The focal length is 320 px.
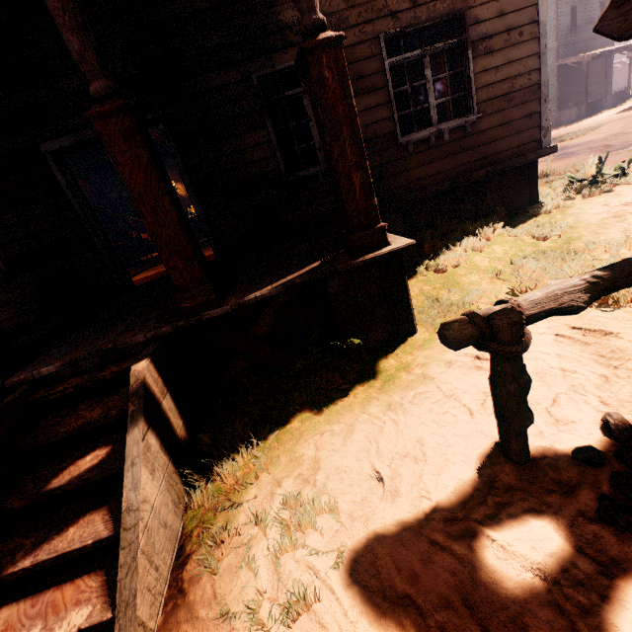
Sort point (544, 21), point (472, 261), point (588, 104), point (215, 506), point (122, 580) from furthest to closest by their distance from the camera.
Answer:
point (588, 104)
point (544, 21)
point (472, 261)
point (215, 506)
point (122, 580)

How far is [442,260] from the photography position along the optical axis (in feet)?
13.8

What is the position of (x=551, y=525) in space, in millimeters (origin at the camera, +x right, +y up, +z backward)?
(1090, -971, -1462)

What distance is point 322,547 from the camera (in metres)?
1.67

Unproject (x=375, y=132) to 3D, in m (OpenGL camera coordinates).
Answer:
(0.98, 3.00, -5.18)

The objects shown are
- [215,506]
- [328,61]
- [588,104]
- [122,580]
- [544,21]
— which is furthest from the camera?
[588,104]

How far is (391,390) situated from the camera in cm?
262

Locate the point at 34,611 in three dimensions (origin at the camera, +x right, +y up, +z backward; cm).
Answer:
(-149, -156, -167)

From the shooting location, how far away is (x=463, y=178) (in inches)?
219

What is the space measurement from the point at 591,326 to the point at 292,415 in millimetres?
2558

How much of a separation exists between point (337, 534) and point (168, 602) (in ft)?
3.11

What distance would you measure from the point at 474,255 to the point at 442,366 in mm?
2246

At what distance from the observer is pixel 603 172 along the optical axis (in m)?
6.82

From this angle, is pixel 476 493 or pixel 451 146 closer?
pixel 476 493

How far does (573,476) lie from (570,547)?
0.37 metres

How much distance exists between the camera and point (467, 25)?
484 centimetres

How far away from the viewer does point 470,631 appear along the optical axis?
123 cm

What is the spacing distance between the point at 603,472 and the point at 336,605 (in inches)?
57.5

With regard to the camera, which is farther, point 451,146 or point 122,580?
point 451,146

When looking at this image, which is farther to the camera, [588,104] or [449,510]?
[588,104]

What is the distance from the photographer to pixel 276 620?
1.40 meters

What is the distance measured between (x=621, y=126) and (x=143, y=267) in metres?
18.6

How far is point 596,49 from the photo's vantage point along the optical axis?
79.0 ft
